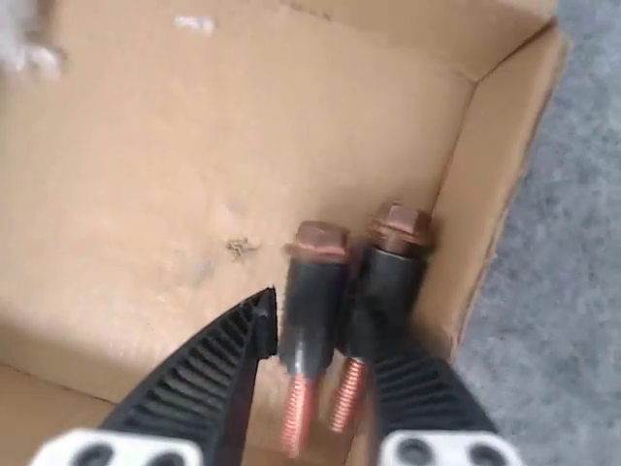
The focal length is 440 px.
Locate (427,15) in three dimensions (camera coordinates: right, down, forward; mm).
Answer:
(29, -60, 120)

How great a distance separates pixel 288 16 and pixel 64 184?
92 millimetres

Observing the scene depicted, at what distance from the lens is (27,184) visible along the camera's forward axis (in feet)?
0.482

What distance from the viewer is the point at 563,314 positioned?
14.3 cm

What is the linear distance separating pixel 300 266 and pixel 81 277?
79 mm

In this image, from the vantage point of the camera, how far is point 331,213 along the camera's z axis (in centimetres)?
14.3

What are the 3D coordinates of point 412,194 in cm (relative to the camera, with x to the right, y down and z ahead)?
(3.0, -1.3, 14.2)

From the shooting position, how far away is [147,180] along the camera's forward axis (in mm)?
145

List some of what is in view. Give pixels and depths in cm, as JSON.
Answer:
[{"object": "cardboard box", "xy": [494, 164], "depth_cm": 11.3}]

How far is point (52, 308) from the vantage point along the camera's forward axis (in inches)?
5.74

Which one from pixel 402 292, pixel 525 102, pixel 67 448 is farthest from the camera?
pixel 402 292

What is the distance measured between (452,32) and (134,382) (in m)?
0.146

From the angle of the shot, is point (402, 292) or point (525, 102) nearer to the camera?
point (525, 102)

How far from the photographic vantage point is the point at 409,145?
14.2 centimetres

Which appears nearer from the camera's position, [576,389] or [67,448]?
[67,448]

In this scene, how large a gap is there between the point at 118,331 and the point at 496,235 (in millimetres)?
121

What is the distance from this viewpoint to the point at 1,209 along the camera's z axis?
148 mm

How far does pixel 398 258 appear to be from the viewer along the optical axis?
0.127 m
